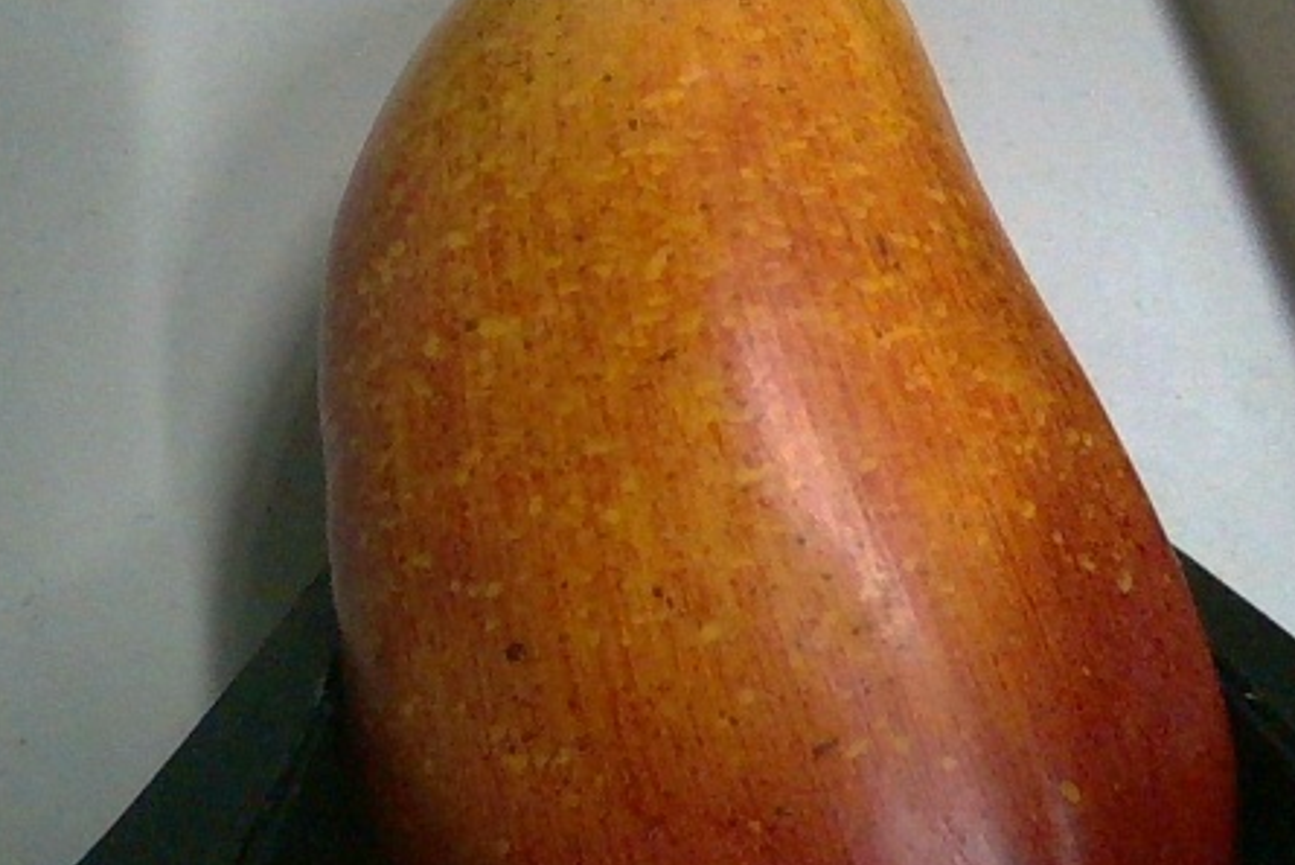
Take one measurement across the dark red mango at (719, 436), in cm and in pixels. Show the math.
Real span ≈ 5.1 cm
Edge pixels: (327, 436), (1116, 436)
Span in pixels = 1116 - 327 = 789 px
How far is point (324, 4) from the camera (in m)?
0.131
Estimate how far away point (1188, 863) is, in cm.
6.6
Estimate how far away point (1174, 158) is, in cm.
13.1
